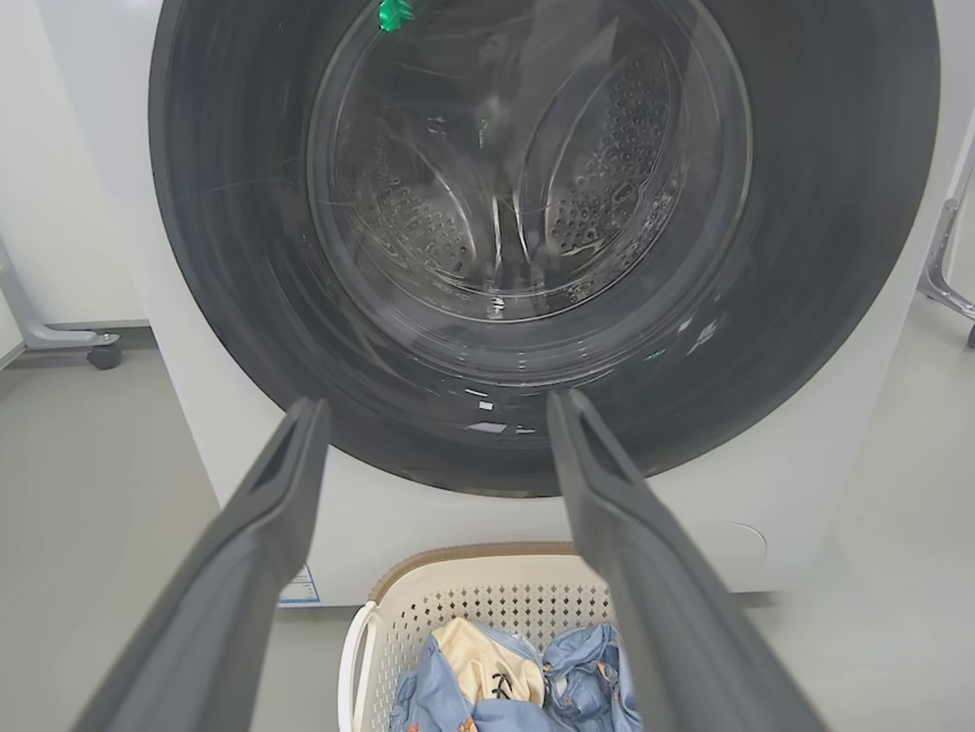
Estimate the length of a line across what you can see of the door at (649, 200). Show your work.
Real size ≈ 44.6 cm
Opposite edges: (159, 200), (920, 200)
Apparent size = 920 − 159 = 761 px
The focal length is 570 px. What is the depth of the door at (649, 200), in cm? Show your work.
Depth = focal length × real size ÷ apparent size = 570 × 44.6 ÷ 761 = 33.4 cm
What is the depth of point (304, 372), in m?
0.396
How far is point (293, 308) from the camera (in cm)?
38.3
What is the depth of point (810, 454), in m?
0.450
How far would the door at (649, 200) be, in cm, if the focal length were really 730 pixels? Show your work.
Depth = focal length × real size ÷ apparent size = 730 × 44.6 ÷ 761 = 42.8 cm
